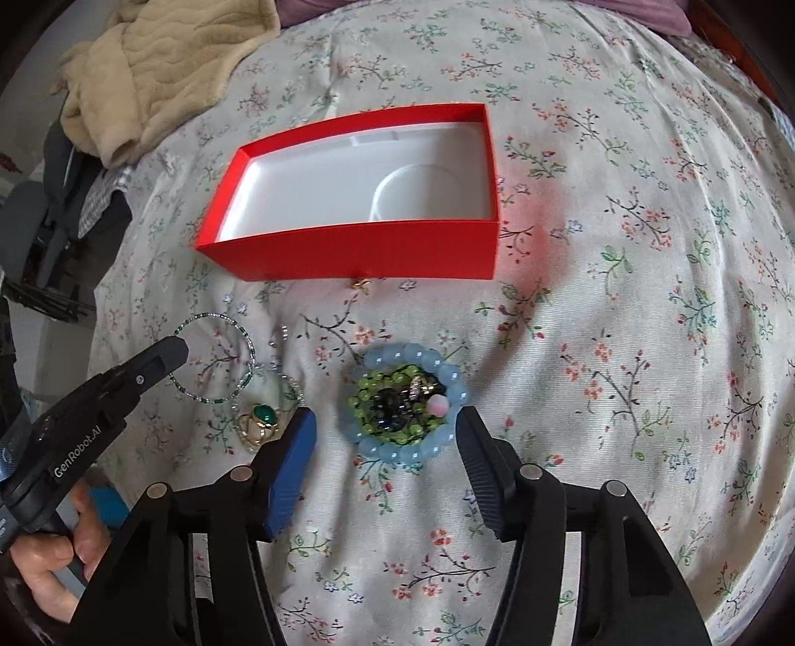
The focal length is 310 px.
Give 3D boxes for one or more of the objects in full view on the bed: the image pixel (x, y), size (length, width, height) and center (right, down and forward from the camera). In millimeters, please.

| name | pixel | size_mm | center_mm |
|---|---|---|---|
| red box | [411, 191] | [183, 103, 51] | [-34, -82, 176] |

